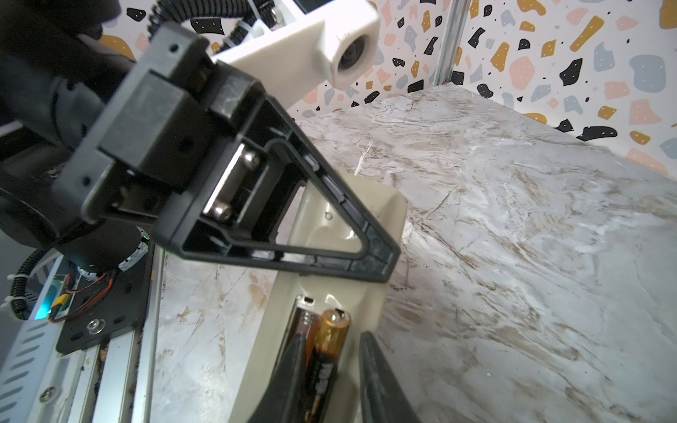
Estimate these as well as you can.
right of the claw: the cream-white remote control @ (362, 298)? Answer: yep
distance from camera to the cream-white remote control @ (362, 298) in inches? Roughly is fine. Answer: 4 inches
